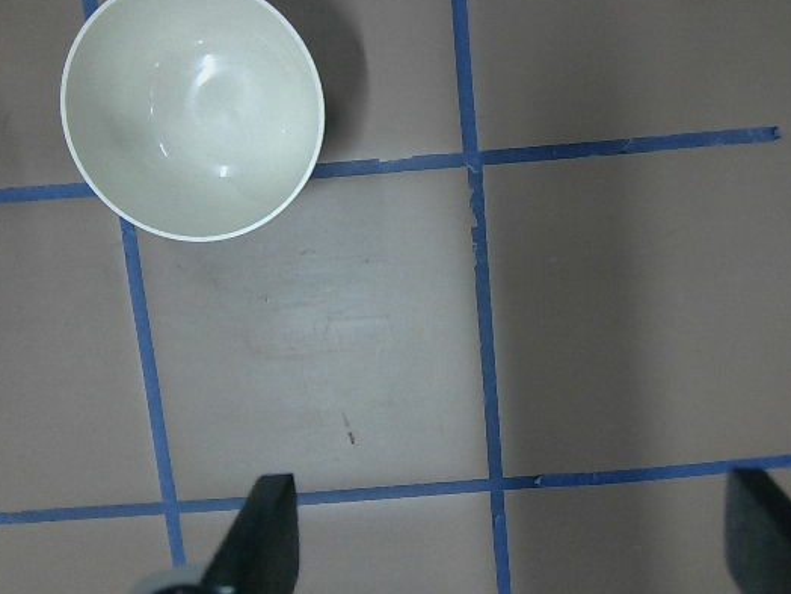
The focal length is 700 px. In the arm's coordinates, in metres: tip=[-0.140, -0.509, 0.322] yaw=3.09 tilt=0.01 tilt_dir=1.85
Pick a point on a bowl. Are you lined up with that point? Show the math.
Bowl: at (192, 99)
Going straight down, the gripper lands at: (471, 257)
Gap right in the image ≈ -0.185 m
Gap up in the image ≈ 0.112 m
Image right, in the arm's axes = (cos(yaw), sin(yaw)) = (cos(3.09), sin(3.09)) = (-0.999, 0.052)
Image up, in the arm's axes = (-sin(yaw), cos(yaw)) = (-0.052, -0.999)
Move = gap right * image right + gap up * image up = -0.185 * (-0.999, 0.052) + 0.112 * (-0.052, -0.999) = (0.179, -0.122) m
New position = tip + move = (-0.140, -0.509) + (0.179, -0.122) = (0.039, -0.631) m
Distance to move = sqrt(0.179^2 + (-0.122)^2) = 0.217 m
Lined up (within 0.02 m)? 0.217 >= 0.02, so no
